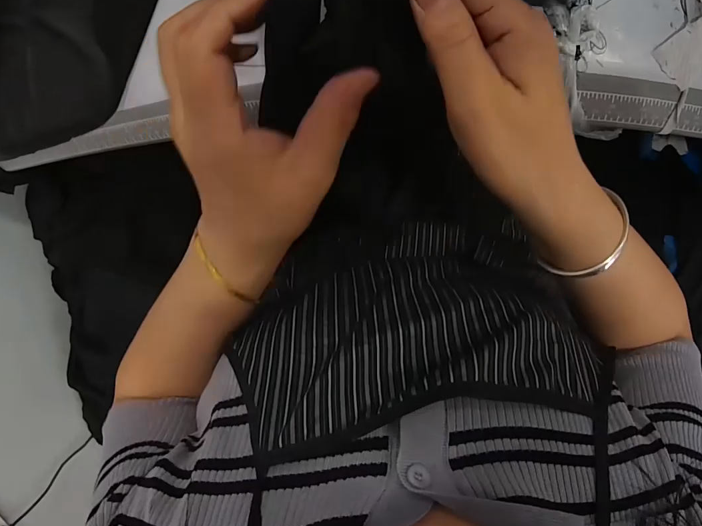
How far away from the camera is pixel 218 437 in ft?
0.648

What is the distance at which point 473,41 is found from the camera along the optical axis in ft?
0.464

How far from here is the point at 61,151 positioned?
0.327 meters

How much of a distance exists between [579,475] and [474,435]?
6.0cm

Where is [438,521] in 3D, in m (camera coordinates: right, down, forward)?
(0.040, 0.113, 0.152)

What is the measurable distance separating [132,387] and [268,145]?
243 millimetres

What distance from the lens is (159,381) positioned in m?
0.285

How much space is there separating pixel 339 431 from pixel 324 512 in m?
0.041

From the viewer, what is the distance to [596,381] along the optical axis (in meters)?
0.203

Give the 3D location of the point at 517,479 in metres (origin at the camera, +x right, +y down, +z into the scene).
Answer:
(0.078, 0.099, 0.159)

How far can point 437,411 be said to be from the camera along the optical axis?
0.190 metres

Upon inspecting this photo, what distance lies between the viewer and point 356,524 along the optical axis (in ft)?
0.499

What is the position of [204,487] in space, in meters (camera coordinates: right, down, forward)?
(-0.071, 0.113, 0.173)

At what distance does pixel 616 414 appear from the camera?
0.182 m

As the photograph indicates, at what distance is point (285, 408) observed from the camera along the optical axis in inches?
7.85

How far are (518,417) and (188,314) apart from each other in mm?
219
